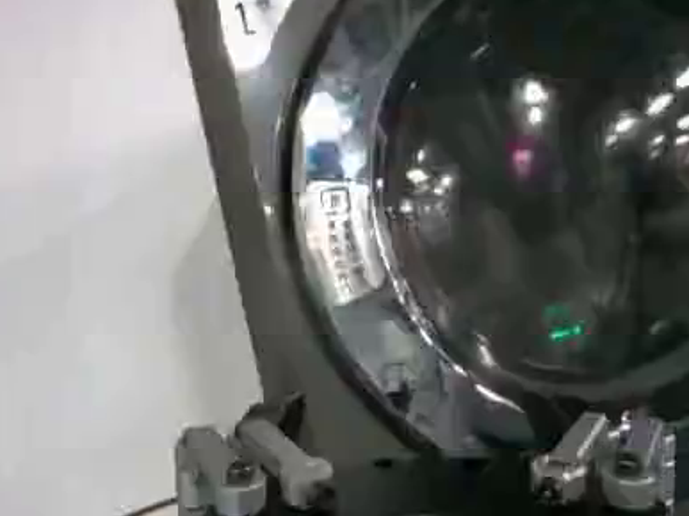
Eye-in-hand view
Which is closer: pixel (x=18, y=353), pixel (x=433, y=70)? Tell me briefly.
Should be pixel (x=433, y=70).
